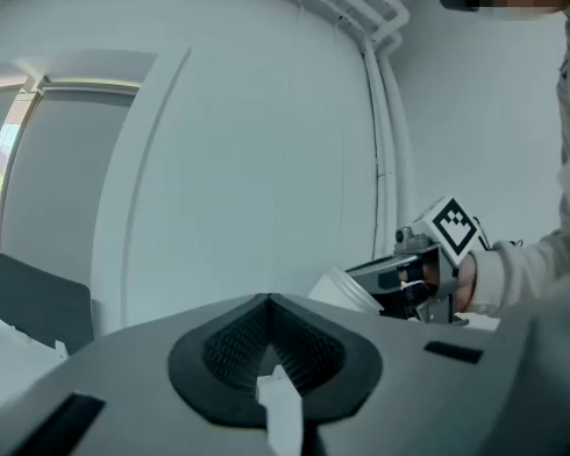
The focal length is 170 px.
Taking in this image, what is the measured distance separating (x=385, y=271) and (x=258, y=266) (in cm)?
39.2

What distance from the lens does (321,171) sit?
0.66 meters

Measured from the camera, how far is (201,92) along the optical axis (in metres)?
0.44

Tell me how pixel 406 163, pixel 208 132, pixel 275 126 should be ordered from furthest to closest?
pixel 406 163 > pixel 275 126 > pixel 208 132

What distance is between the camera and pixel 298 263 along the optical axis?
0.60m

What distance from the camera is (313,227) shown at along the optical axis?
2.087 ft

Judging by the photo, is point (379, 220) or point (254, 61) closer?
point (254, 61)

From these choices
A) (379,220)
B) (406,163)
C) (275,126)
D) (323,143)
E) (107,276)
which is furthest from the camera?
(406,163)

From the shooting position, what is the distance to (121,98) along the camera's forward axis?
0.43m

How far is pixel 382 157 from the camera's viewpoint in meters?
0.88

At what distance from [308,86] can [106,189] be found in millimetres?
869

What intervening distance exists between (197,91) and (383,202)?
0.94m

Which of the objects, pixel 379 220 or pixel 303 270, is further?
pixel 379 220

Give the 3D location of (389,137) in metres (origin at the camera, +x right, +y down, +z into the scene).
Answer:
(0.617, -0.505, 0.882)

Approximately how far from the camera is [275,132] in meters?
0.57

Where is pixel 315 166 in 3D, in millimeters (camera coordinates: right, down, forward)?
(121, -232, 650)

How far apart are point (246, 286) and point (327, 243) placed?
1.103 feet

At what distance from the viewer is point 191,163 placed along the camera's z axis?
0.44 meters

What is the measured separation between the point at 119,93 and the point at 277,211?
33.28 inches

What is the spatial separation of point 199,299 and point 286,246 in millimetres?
314

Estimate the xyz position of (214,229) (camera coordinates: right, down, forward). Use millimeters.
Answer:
(-199, 7, 475)

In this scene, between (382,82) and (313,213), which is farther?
(382,82)

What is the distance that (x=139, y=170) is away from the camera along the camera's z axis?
1.173 ft
